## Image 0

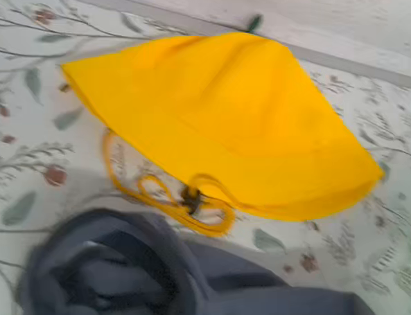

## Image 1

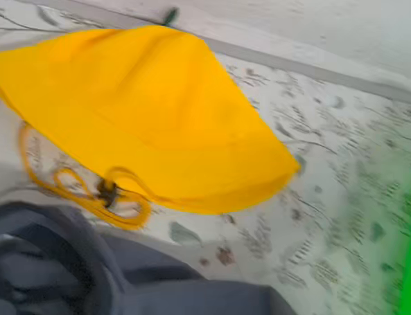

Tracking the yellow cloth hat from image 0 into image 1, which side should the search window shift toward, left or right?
left
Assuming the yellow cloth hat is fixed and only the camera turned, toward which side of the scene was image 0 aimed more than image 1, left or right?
left
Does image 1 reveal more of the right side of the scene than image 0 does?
yes
